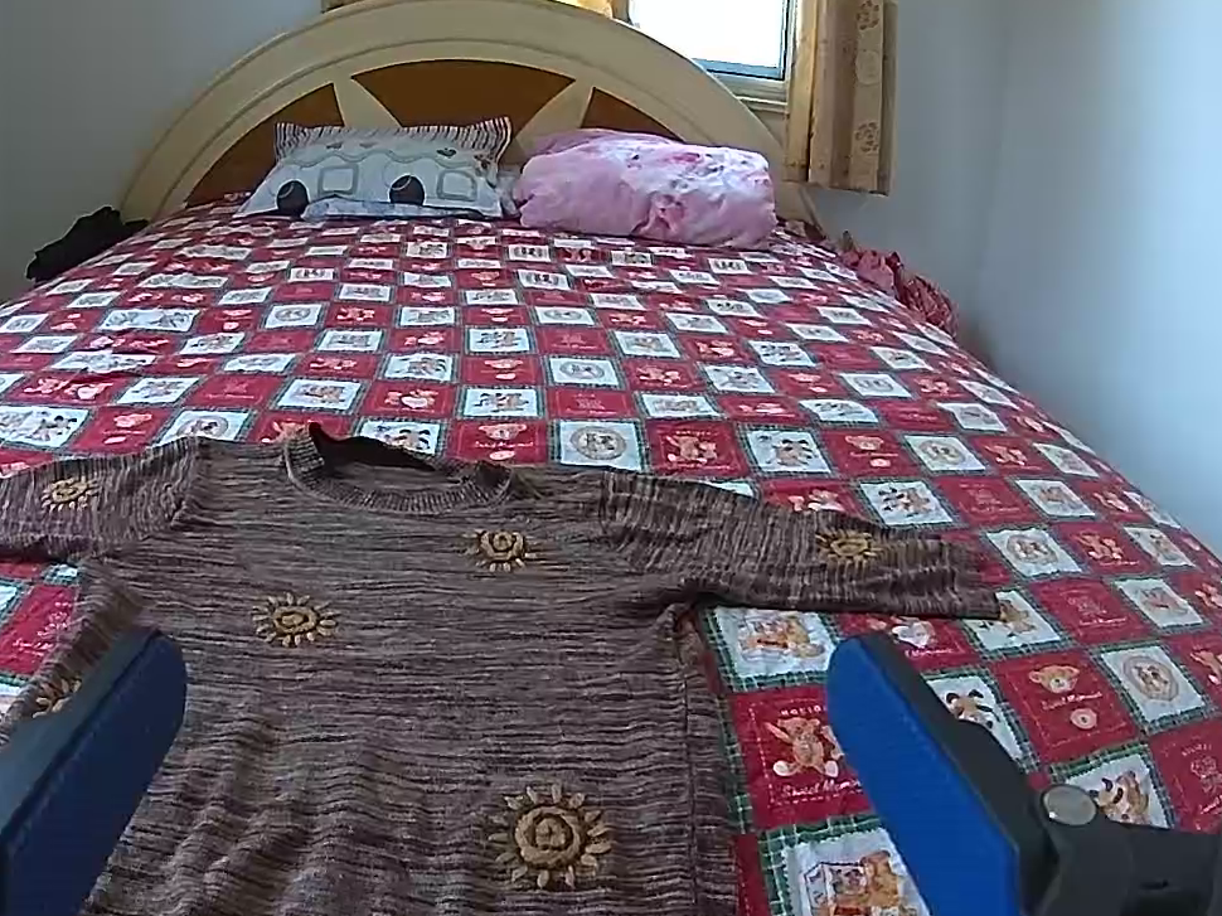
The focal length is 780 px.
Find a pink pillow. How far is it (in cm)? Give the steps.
Pixel: (610, 183)
Edge pixels: (521, 173), (773, 200)
Apparent size = √((773 − 521)² + (200 − 173)²) = 253 px
Actual size ≈ 54.7 cm
Depth = focal length × actual size ÷ apparent size = 780 × 54.7 ÷ 253 = 168.6 cm
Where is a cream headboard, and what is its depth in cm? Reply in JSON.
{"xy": [407, 58], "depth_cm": 181.7}
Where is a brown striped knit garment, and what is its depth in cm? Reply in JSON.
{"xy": [428, 837], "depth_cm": 31.9}
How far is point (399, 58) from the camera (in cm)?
181.7
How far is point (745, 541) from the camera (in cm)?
56.0
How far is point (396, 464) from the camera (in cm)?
65.1
